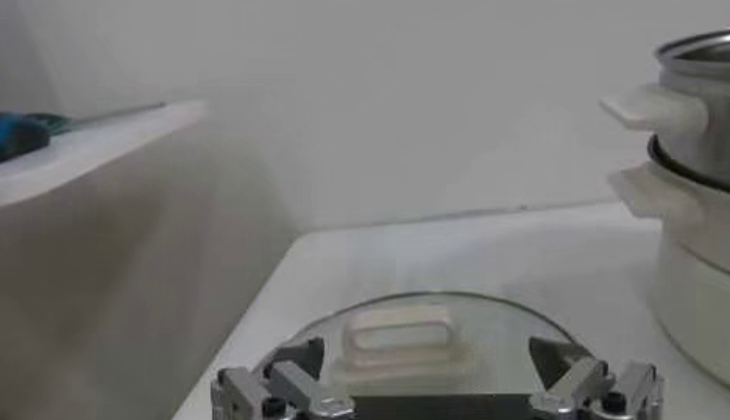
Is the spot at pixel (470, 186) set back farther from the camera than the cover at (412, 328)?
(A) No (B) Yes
(B)

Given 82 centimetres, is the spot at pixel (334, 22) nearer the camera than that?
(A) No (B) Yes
(B)

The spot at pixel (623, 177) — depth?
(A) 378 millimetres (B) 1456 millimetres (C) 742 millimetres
(A)

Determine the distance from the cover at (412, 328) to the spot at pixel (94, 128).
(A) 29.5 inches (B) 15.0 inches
(B)

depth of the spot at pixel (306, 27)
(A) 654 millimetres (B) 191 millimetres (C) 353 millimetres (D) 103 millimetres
(A)

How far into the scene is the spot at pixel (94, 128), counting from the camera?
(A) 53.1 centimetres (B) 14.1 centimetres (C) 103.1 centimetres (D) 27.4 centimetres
(A)

